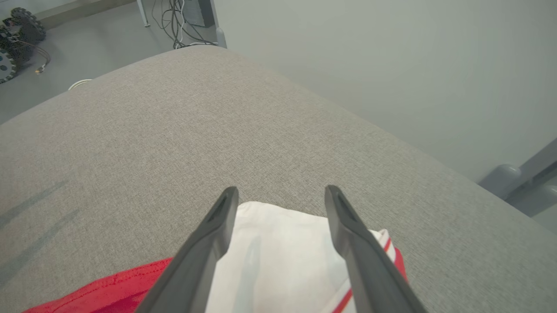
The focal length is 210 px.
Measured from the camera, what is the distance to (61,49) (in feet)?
4.378

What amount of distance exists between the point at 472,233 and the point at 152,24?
6.917ft

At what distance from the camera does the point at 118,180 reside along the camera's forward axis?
222 mm

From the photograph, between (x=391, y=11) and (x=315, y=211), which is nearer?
(x=315, y=211)

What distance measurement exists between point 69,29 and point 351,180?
2371mm

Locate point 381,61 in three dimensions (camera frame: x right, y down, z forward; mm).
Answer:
(231, -251, 470)

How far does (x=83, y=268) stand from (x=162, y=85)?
27.4cm

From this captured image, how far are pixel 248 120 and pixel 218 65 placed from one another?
180mm

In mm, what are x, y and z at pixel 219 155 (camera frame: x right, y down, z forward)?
(-65, -21, 239)

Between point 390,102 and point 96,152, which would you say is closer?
point 96,152

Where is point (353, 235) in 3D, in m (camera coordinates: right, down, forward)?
(0.027, 0.022, 0.077)

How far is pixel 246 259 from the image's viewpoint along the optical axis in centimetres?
15.2

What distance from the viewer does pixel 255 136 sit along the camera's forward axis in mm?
260

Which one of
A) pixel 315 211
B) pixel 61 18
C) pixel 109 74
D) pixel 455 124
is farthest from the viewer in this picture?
pixel 61 18

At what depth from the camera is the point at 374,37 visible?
1.481ft

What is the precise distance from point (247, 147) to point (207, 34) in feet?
5.263

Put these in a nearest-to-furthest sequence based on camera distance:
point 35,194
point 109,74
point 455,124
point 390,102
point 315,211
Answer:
point 315,211 < point 35,194 < point 109,74 < point 455,124 < point 390,102

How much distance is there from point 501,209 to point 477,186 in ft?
0.108

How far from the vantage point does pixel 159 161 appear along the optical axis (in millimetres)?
236

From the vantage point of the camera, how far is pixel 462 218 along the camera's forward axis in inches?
7.81

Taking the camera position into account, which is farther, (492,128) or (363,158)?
(492,128)

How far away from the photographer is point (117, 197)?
0.210 metres

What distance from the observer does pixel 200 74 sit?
1.191ft
